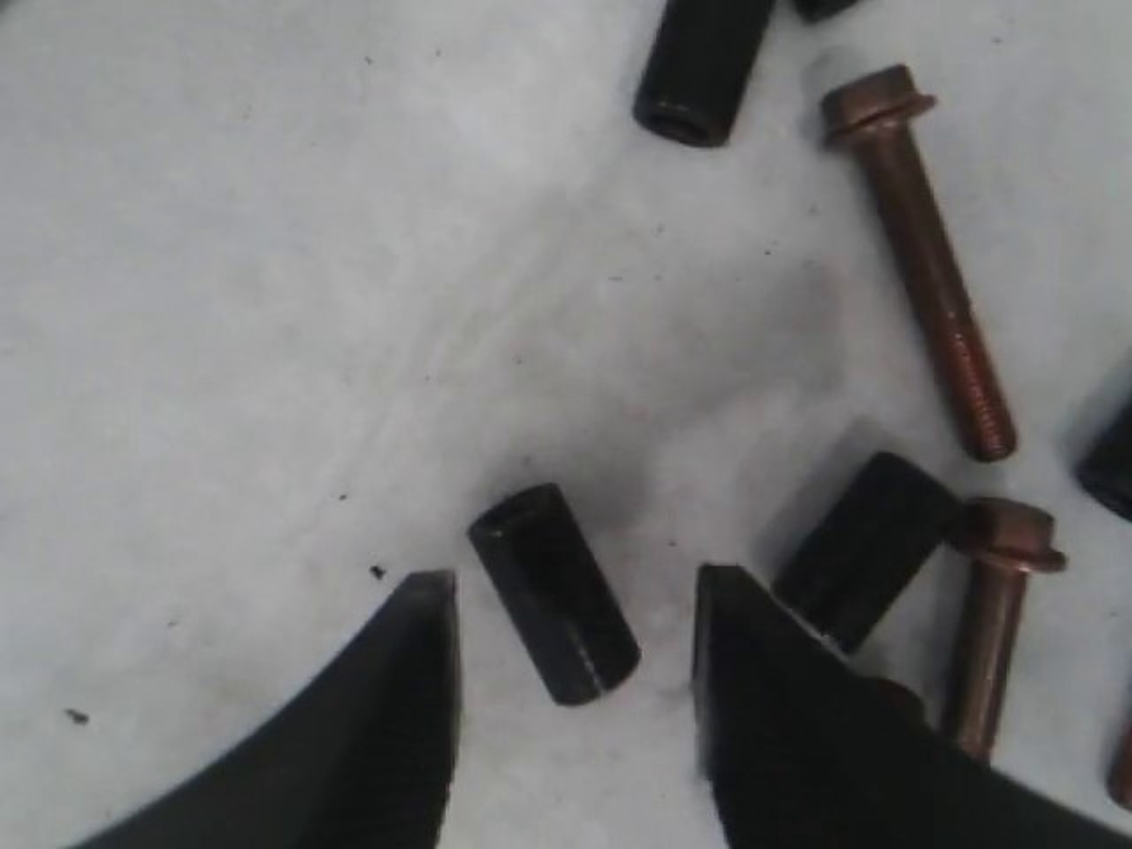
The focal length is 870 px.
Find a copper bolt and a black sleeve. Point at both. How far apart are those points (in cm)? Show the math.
Copper bolt: at (924, 283), depth ≈ 14.6 cm
Black sleeve: at (554, 595), depth ≈ 13.4 cm
Gap in the image plane ≈ 7.8 cm
Depth gap = 14.6 - 13.4 = 1.2 cm
Total distance = sqrt(gap in the image plane^2 + depth gap^2) = sqrt(7.8^2 + 1.2^2) = 7.9 cm
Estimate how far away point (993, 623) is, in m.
0.156
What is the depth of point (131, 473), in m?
0.136
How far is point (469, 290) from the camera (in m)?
0.140
